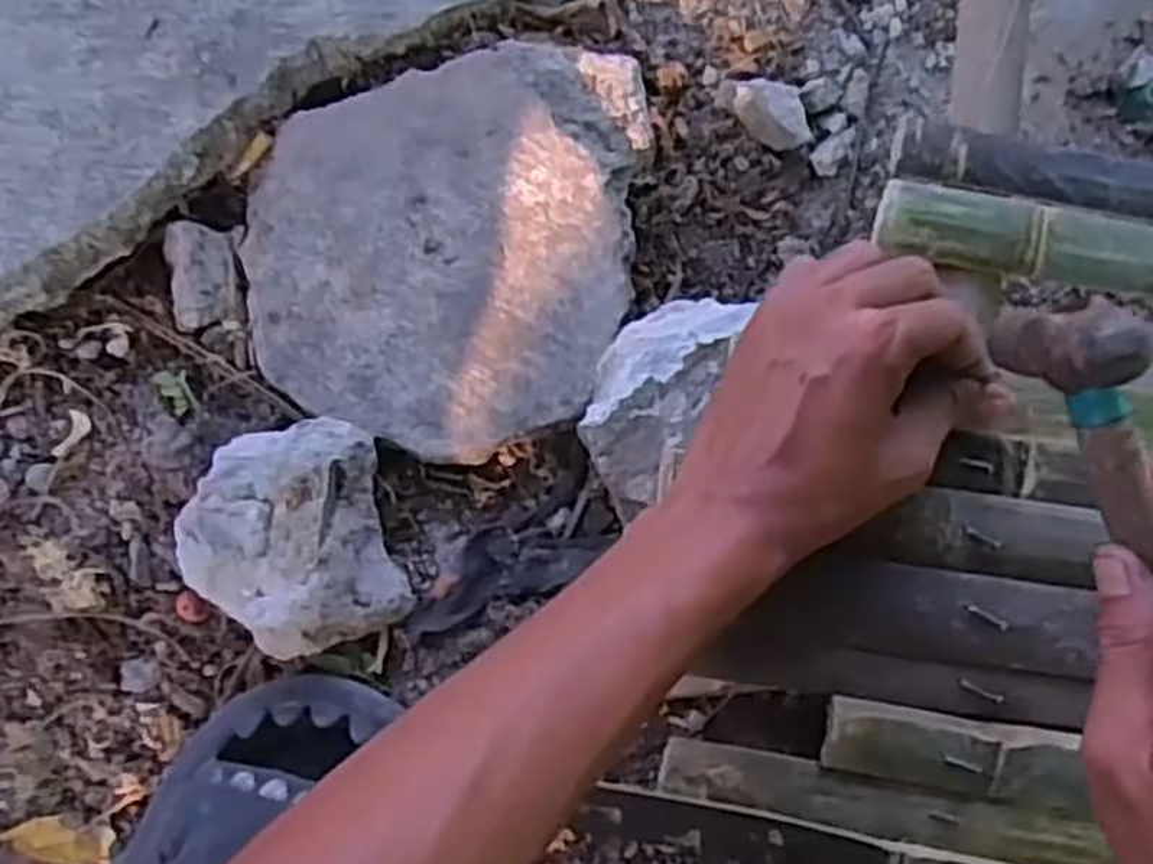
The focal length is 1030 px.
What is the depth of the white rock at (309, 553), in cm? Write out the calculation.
Endpoints: (256, 433), (315, 654)
Real span ≈ 10.4 cm
Span in the image = √((315 - 256)² + (654 - 433)²) = 229 px
Distance = focal length · real span / span in the image = 1030 · 10.4 / 229 = 46.8 cm
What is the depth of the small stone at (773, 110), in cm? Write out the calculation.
Endpoints: (733, 113), (805, 113)
Real span ≈ 3.7 cm
Span in the image = 805 - 733 = 72 px
Distance = focal length · real span / span in the image = 1030 · 3.7 / 72 = 52.9 cm
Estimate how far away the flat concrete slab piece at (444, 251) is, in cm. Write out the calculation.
Endpoints: (479, 48), (477, 464)
Real span ≈ 20.4 cm
Span in the image = √((479 - 477)² + (464 - 48)²) = 416 px
Distance = focal length · real span / span in the image = 1030 · 20.4 / 416 = 50.5 cm
